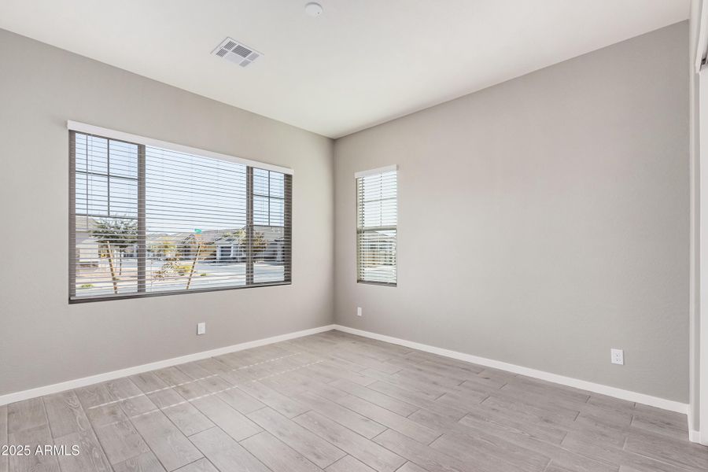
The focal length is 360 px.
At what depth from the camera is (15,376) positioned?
265cm

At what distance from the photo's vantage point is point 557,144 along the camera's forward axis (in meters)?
3.10

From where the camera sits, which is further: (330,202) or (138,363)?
(330,202)

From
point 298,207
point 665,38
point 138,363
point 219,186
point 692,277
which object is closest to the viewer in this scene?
point 692,277

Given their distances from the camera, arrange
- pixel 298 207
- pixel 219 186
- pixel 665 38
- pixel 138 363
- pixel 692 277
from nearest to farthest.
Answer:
pixel 692 277 < pixel 665 38 < pixel 138 363 < pixel 219 186 < pixel 298 207

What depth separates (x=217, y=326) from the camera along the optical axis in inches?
152

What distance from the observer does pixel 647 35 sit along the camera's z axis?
8.79ft

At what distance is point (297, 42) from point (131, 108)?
1720 mm

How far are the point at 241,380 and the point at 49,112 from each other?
8.86ft

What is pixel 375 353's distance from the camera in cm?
393

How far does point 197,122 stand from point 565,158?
3562 mm

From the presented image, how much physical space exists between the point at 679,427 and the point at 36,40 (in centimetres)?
537

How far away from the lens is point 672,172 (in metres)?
2.56

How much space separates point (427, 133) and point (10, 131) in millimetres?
3720

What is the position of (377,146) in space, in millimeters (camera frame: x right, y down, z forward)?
(311, -1157, 4605)

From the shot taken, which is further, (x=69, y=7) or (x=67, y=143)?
(x=67, y=143)

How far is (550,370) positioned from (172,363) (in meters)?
3.51

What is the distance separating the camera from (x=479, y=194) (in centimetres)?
361

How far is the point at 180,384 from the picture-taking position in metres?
3.02

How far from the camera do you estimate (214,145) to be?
387cm

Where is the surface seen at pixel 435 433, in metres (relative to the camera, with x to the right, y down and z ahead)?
(0.52, 1.25, 2.25)

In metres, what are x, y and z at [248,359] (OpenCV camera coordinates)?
(-1.10, 1.28, 3.68)

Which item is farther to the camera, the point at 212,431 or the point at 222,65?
the point at 222,65
